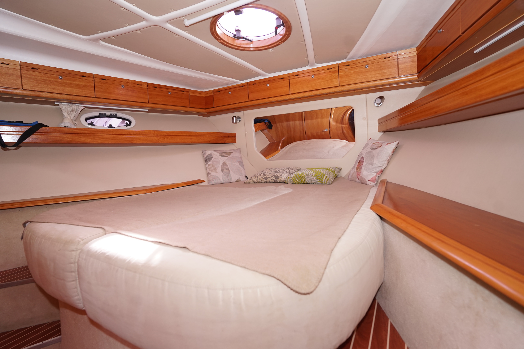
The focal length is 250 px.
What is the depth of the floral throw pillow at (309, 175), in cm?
215.3
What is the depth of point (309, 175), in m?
2.095
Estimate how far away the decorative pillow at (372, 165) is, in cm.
184.9
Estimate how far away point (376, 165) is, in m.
1.794
